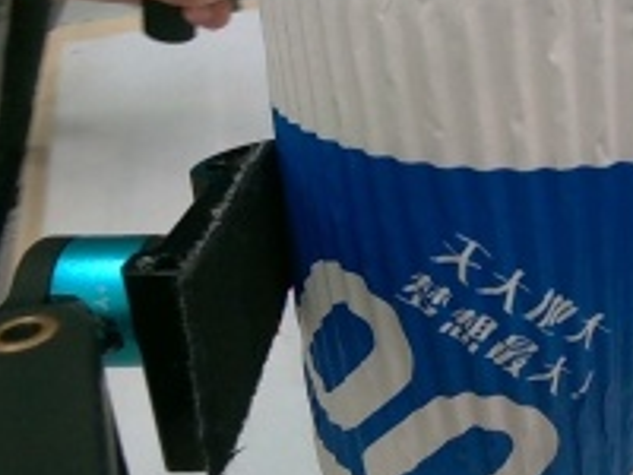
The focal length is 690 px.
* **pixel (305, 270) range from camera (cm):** 9
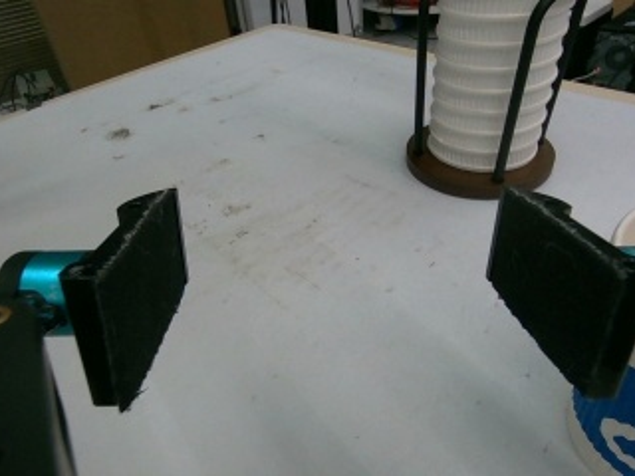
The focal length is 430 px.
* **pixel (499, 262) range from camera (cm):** 11
